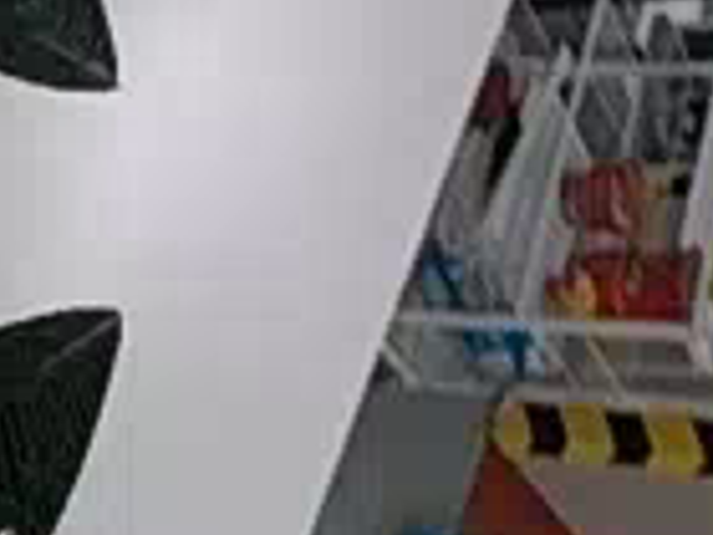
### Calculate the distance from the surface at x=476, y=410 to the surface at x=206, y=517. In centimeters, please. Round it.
Approx. 190 cm.

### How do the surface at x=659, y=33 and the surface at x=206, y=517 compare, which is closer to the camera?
The surface at x=206, y=517.

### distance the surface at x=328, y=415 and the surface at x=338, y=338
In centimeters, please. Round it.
Approx. 3 cm.

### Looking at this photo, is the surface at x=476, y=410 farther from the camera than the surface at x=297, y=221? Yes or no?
Yes.

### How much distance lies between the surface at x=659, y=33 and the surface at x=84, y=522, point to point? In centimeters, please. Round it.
Approx. 261 cm.

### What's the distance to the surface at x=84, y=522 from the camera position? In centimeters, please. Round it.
Approx. 40 cm.

